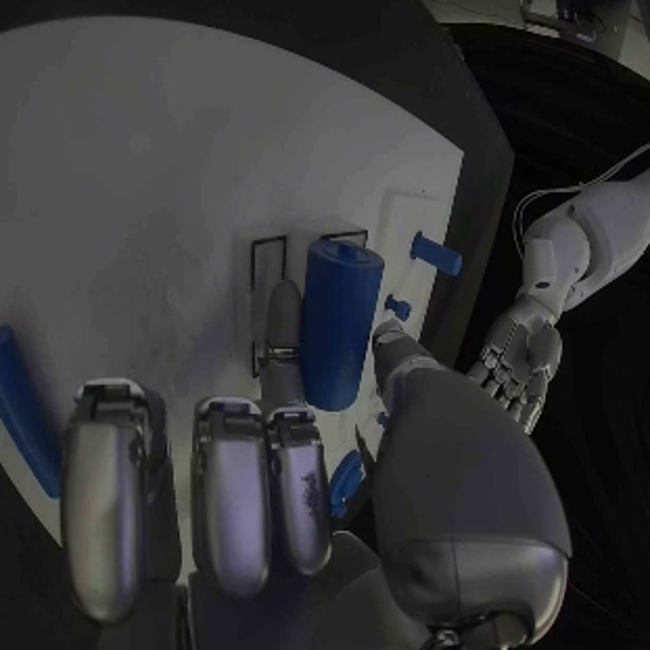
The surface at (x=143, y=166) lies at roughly 7.9 cm from the camera.
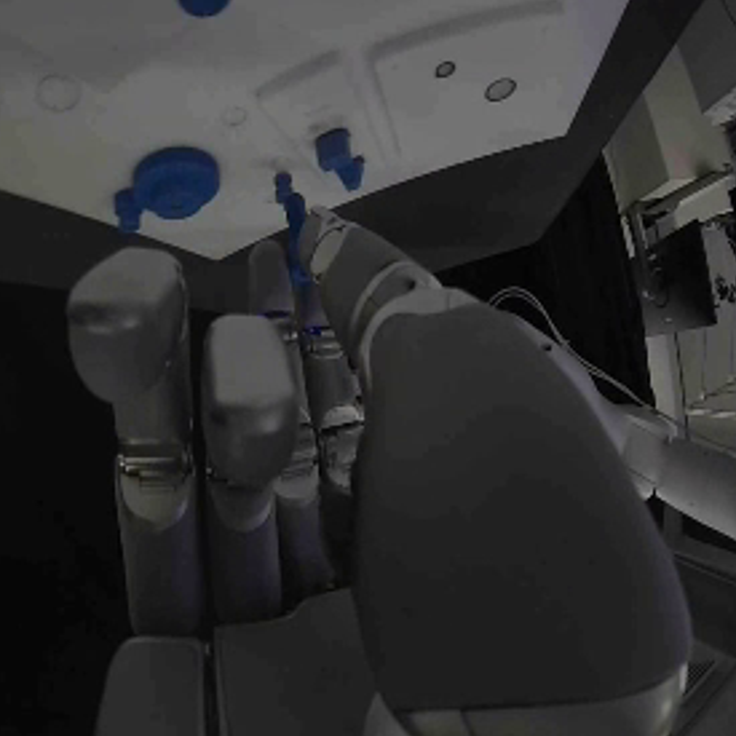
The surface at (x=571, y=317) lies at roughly 131.5 cm from the camera.
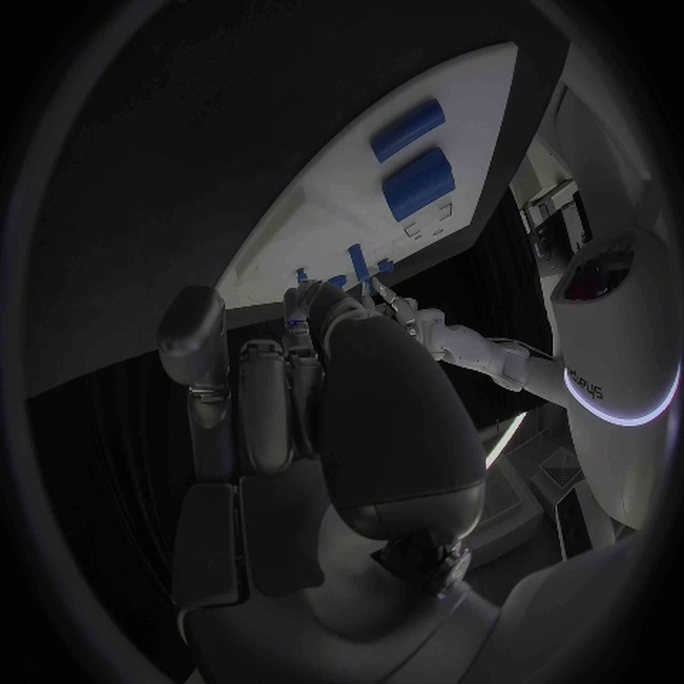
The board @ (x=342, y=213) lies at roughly 15.9 cm from the camera.
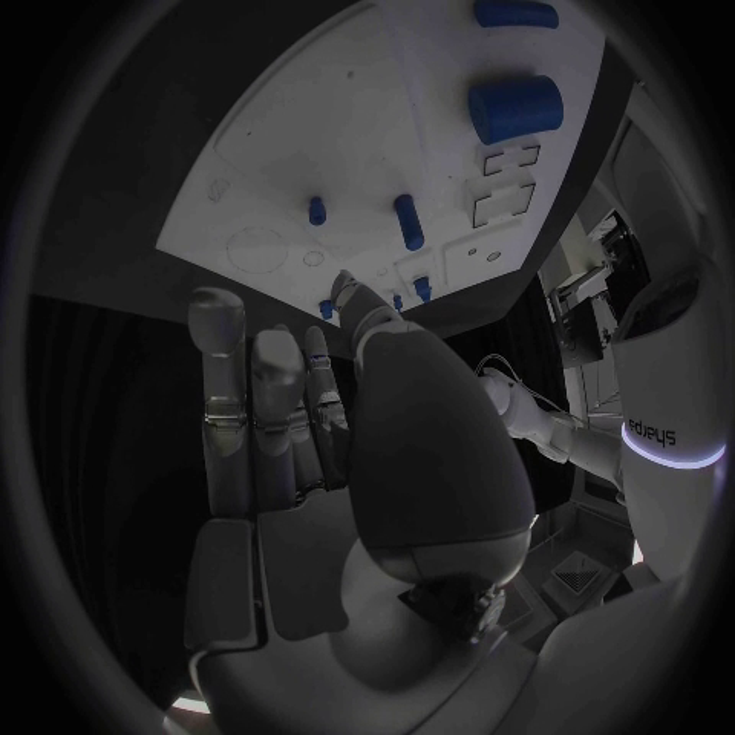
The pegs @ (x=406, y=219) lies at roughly 14.3 cm from the camera.
